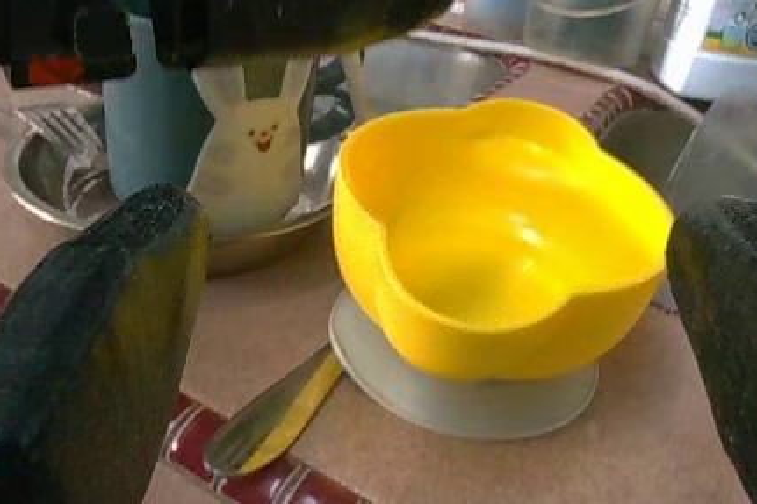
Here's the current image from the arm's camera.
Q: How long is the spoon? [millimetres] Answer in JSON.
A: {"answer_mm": 55}
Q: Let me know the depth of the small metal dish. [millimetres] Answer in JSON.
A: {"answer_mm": 260}
